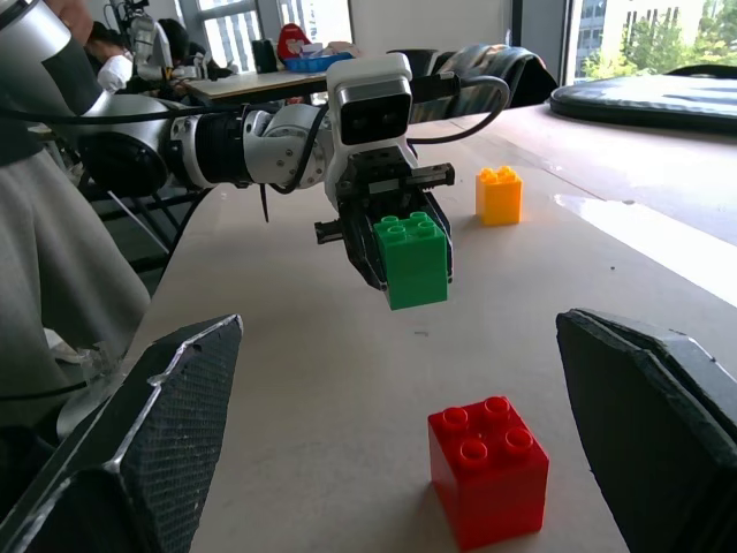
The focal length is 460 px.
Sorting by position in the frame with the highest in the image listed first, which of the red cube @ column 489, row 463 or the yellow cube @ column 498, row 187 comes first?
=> the yellow cube
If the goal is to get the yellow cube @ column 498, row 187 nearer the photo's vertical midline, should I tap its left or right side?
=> right
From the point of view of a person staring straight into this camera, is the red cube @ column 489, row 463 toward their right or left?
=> left
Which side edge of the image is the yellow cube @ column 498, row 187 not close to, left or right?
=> left
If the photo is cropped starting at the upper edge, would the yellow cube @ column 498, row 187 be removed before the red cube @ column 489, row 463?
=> yes
